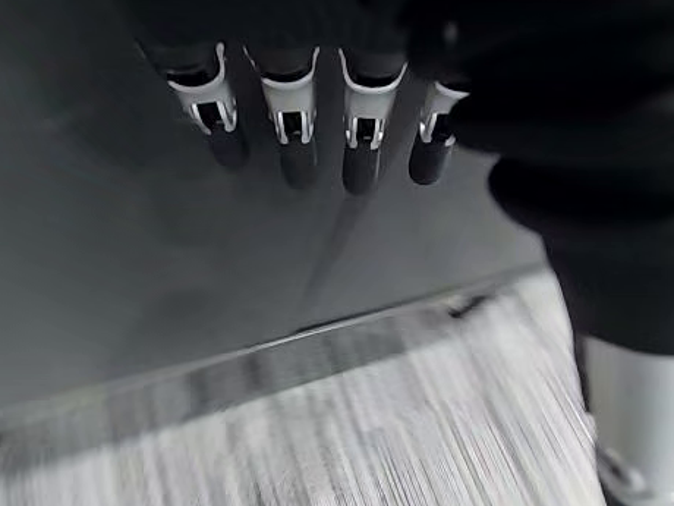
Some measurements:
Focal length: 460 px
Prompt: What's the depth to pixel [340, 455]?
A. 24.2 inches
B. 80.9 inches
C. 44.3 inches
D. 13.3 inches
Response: A.

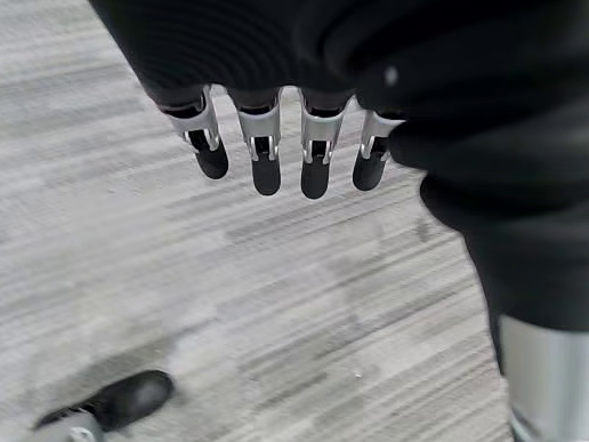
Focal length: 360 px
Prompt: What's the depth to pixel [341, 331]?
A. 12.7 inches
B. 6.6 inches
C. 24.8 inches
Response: C.

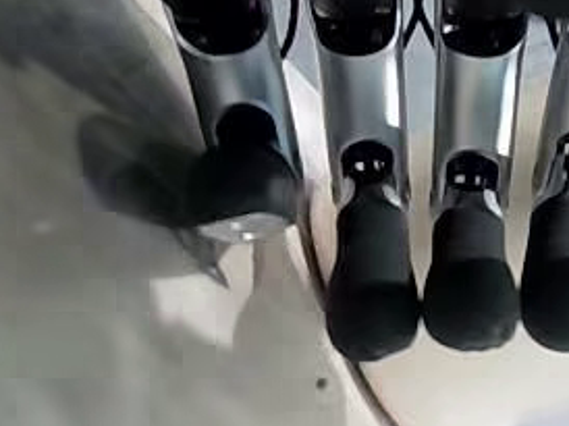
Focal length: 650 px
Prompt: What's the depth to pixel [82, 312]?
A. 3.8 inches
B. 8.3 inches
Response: A.

